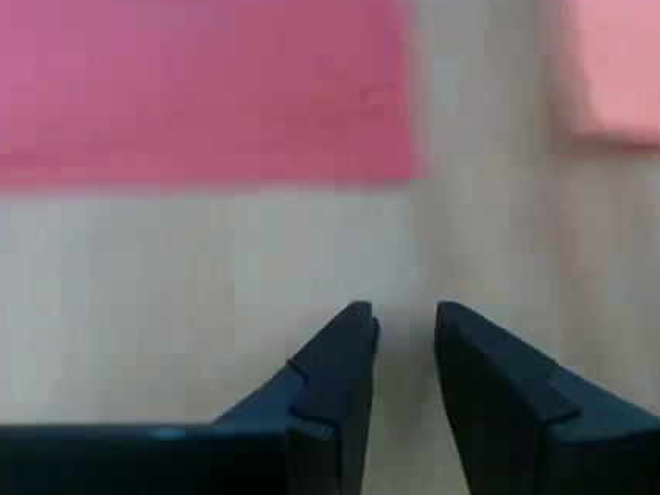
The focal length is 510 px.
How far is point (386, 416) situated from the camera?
0.365 ft

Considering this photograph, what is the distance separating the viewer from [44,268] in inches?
4.89

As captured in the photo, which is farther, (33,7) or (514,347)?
(33,7)

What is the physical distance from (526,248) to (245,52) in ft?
0.291

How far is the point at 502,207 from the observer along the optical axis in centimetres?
12.5

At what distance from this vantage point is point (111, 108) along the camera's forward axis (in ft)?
0.429

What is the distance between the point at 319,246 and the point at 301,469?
0.287 feet

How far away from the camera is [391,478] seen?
108mm

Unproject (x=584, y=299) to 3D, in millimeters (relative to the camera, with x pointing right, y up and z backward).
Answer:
(62, -13, -119)

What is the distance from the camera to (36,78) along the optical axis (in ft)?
0.436

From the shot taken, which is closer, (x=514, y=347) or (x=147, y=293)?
(x=514, y=347)

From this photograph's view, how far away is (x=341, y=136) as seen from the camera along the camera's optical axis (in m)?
0.128

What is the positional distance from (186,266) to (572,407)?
3.59 inches

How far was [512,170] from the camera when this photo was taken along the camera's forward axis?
128 millimetres

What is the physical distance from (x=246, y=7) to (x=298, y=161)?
4.7cm

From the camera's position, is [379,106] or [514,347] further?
[379,106]

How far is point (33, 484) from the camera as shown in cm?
3.8

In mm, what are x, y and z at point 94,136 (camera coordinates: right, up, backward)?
(-59, 28, -129)

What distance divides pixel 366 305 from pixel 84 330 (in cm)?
6.7

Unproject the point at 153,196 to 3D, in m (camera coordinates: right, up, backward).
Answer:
(-0.043, 0.013, -0.128)

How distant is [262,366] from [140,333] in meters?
0.029
